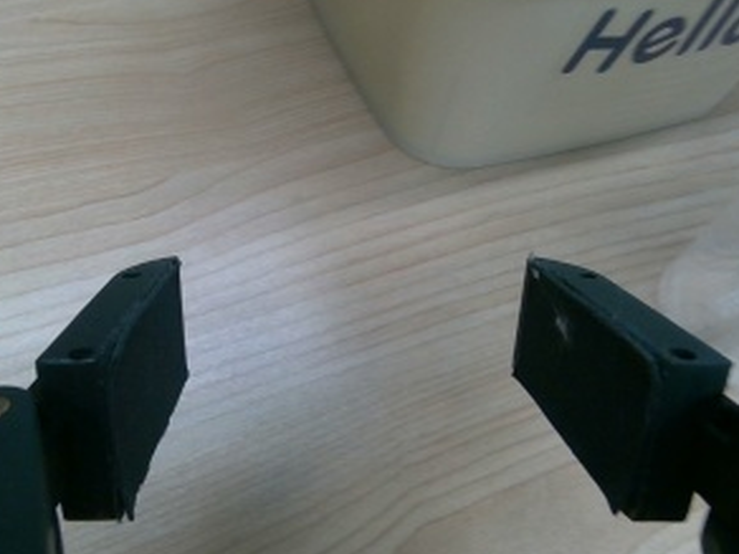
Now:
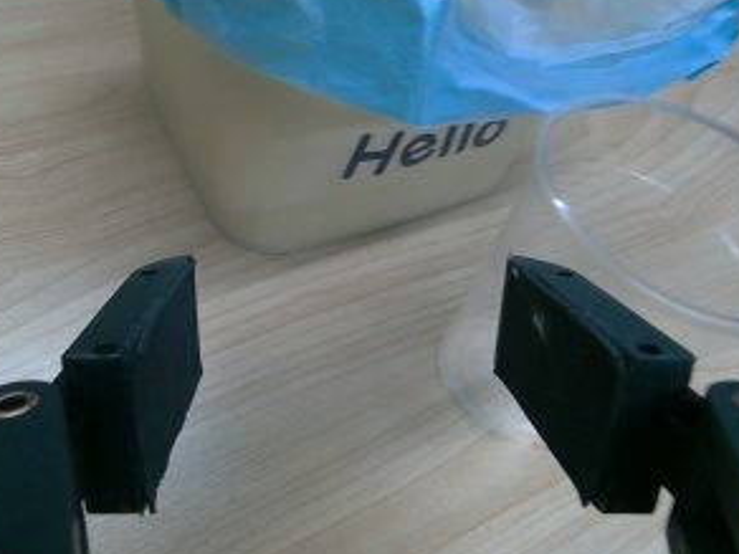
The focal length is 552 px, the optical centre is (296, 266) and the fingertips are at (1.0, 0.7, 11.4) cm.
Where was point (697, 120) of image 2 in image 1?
out of view
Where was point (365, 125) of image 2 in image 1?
out of view
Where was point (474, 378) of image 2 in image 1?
[715, 320]
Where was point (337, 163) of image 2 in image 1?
[563, 49]
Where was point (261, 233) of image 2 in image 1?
[446, 143]
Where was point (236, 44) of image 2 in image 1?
out of view
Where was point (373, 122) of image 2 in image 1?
out of view
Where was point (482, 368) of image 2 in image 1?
[717, 311]
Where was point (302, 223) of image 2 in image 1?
[499, 130]
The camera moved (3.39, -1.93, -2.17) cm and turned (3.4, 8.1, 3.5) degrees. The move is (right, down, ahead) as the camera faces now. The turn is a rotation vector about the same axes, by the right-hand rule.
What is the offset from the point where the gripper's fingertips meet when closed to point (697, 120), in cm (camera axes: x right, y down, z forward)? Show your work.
In image 1: out of view, so can't triangulate
Estimated depth ~ 14.2 cm
Right of the camera = (x - centre x) * depth / focal length = (697 - 296) * 14.2 / 552 = 10.3 cm
Down from the camera = (y - centre y) * depth / focal length = (120 - 266) * 14.2 / 552 = -3.8 cm
From the fingertips = (right, down, depth) - fingertips = (10.3, -3.8, 14.2) - (1.0, 0.7, 11.4) = (9.3, -4.5, 2.8) cm
Between the fingers? no
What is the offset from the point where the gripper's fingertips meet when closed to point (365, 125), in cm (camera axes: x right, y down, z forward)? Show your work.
In image 1: out of view, so can't triangulate
Estimated depth ~ 17.2 cm
Right of the camera = (x - centre x) * depth / focal length = (365 - 296) * 17.2 / 552 = 2.1 cm
Down from the camera = (y - centre y) * depth / focal length = (125 - 266) * 17.2 / 552 = -4.4 cm
From the fingertips = (right, down, depth) - fingertips = (2.1, -4.4, 17.2) - (1.0, 0.7, 11.4) = (1.1, -5.1, 5.8) cm
Between the fingers? no
